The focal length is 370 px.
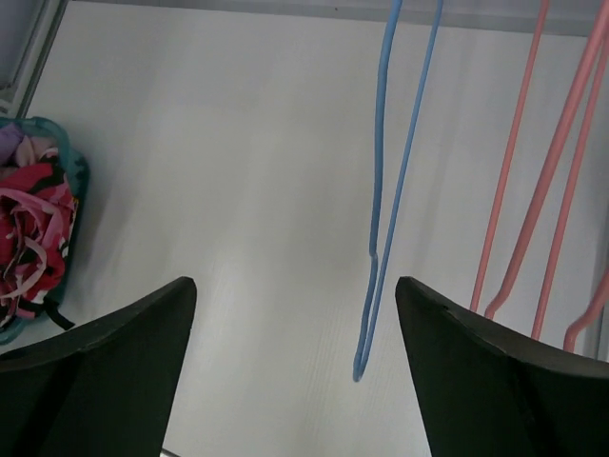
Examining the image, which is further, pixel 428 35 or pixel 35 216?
pixel 428 35

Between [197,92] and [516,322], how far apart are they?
58.2 cm

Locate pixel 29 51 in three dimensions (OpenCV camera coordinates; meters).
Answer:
(-0.538, -0.351, 0.720)

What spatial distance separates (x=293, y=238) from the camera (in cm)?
53.6

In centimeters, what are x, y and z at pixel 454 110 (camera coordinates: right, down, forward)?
(20.6, -16.6, 50.9)

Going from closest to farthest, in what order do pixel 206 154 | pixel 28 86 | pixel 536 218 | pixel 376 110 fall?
pixel 536 218
pixel 376 110
pixel 206 154
pixel 28 86

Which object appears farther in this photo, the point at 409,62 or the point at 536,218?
the point at 409,62

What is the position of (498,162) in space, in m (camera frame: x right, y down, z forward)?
(0.253, -0.090, 0.483)

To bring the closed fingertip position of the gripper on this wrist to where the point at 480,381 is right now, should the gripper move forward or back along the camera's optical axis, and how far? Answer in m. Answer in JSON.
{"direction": "back", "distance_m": 0.068}

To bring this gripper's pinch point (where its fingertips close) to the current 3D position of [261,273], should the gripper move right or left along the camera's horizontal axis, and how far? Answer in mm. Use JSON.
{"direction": "left", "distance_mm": 59}

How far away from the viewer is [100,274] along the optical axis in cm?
61.0

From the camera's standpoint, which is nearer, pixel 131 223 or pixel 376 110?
pixel 376 110

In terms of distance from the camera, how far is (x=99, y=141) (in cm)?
66.1

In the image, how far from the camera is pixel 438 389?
105mm

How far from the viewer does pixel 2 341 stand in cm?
54.3

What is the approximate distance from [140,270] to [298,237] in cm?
26.5

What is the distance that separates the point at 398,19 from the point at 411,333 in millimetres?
564

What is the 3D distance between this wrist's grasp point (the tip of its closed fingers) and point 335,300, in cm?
36.6

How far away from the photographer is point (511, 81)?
497mm

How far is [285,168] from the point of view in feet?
1.831

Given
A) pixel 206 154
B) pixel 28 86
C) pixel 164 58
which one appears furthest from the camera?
pixel 28 86

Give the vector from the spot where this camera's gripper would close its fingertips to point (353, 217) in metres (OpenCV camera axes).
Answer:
(0.072, -0.040, 0.370)

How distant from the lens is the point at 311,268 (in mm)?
521

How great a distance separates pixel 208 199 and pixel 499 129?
0.427 metres

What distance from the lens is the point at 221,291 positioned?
0.550 meters

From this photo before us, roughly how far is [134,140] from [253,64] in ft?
0.797

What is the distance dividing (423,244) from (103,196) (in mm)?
530
